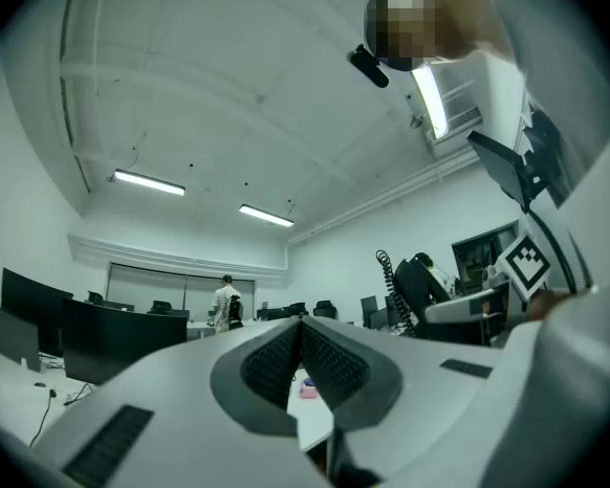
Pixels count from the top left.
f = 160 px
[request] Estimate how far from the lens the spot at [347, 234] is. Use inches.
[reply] 145.3 inches
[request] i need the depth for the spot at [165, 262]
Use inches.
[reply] 111.2 inches
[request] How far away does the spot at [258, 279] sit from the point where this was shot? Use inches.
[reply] 175.4 inches
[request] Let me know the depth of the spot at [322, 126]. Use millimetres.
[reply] 2050 millimetres
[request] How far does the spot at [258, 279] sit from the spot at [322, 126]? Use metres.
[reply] 4.063 metres
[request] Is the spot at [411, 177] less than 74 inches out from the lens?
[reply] nope
